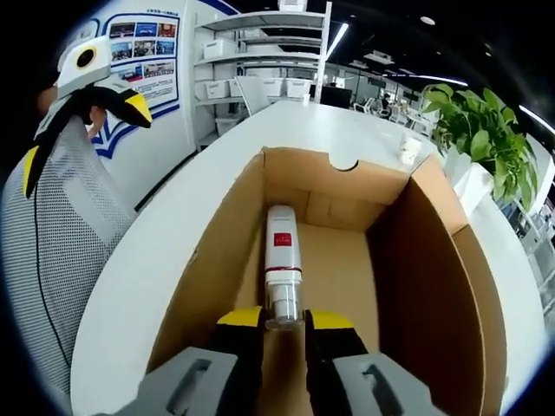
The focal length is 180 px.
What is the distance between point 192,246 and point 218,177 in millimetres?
145

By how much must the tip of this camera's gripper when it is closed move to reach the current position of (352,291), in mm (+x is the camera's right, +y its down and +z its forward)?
(52, 9, 30)

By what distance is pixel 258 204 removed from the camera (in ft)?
0.58

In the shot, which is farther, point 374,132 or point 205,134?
point 205,134

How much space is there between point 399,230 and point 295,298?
0.12m

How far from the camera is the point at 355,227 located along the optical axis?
0.21 m

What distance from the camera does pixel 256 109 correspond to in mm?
755

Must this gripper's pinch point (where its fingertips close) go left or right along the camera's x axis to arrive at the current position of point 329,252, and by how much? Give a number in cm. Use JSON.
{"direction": "right", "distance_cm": 3.6}

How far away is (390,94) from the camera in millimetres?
3829

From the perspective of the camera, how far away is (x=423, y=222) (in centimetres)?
12.5

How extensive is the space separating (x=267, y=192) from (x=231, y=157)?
203 mm

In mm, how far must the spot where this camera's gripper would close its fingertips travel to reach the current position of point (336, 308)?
43

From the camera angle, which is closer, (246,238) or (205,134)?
(246,238)

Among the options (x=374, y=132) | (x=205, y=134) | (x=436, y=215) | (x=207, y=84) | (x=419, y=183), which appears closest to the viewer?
(x=436, y=215)

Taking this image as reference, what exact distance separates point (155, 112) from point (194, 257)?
192.9 centimetres

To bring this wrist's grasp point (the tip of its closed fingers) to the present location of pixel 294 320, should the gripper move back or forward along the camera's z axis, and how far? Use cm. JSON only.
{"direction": "back", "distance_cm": 2.0}

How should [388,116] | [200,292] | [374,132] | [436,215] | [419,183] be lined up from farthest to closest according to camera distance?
[388,116] > [374,132] > [419,183] > [436,215] > [200,292]

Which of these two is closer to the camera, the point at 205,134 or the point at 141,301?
the point at 141,301

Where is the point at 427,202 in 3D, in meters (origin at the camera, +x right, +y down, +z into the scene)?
(0.124, -0.019, 0.125)

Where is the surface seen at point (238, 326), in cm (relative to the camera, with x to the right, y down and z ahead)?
(-2.4, 5.2, 8.1)

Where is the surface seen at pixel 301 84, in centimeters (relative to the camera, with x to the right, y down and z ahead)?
(17.0, -152.0, 156.2)

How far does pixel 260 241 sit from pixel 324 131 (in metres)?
0.49

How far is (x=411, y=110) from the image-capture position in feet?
12.49

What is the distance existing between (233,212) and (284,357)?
11.4cm

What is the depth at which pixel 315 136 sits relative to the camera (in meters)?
0.48

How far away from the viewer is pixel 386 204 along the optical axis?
0.18 meters

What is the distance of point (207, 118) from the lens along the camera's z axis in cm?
200.7
